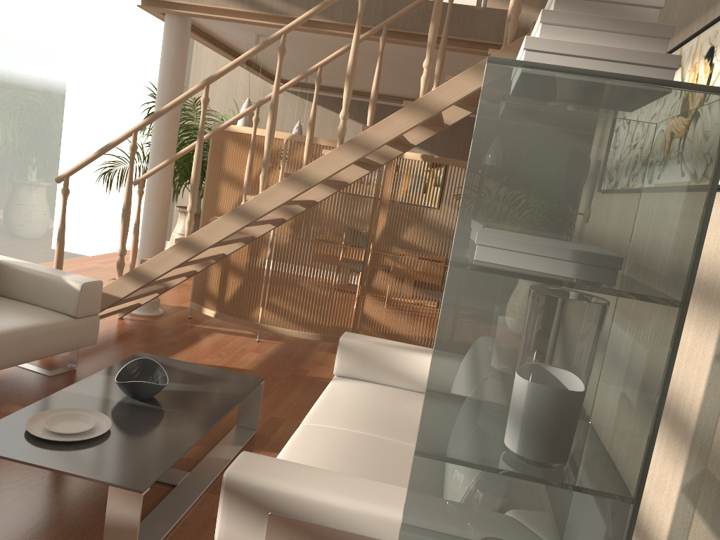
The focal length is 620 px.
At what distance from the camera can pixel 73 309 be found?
3471 millimetres

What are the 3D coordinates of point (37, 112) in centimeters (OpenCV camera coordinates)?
(-310, -151, 600)

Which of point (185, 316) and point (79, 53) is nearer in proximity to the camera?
point (185, 316)

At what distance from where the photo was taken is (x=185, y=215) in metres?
7.21

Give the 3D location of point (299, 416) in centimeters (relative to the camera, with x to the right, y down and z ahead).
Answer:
(-35, 84, 358)

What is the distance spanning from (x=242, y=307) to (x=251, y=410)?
1788mm

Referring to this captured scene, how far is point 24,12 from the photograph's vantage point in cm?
560

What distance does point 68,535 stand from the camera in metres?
2.19

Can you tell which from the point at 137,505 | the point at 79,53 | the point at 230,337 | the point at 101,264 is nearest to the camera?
the point at 137,505

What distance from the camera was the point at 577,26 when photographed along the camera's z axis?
97 centimetres

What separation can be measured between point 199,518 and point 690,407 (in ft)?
5.93

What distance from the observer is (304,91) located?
807 centimetres

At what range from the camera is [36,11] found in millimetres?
5736

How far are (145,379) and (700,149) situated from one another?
2.52 meters

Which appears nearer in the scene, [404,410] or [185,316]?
[404,410]

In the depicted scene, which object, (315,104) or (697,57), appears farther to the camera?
(315,104)

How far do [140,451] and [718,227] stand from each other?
6.48 feet

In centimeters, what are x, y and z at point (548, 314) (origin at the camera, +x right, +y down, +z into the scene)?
(29, 7, 96)

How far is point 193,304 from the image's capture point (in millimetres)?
5228

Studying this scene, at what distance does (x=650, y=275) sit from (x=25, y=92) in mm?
6238

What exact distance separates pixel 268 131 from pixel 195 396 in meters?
1.60

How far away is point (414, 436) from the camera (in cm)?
254

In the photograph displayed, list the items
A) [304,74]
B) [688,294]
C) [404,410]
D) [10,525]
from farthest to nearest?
[304,74] > [404,410] > [10,525] > [688,294]
